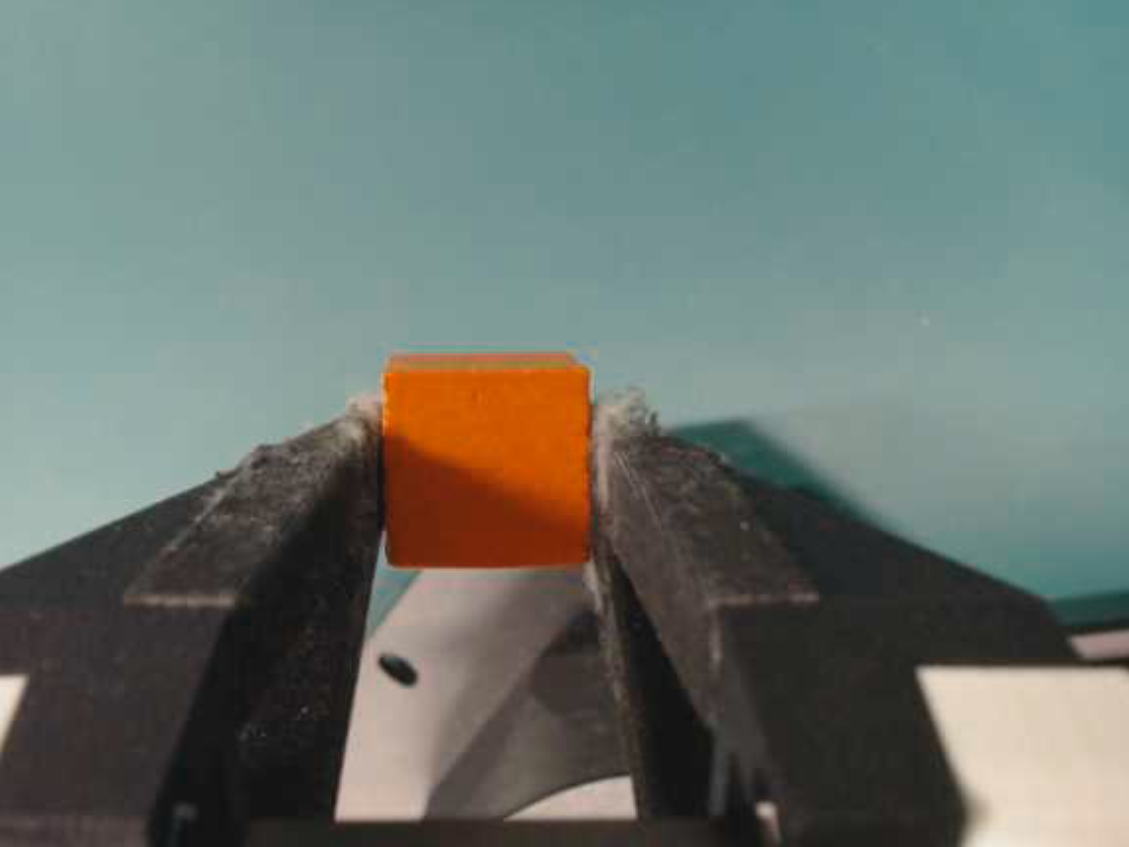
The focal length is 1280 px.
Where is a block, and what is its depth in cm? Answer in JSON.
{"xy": [488, 461], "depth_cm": 14.2}
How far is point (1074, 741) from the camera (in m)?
0.077
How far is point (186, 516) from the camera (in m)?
0.111
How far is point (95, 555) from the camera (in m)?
0.100
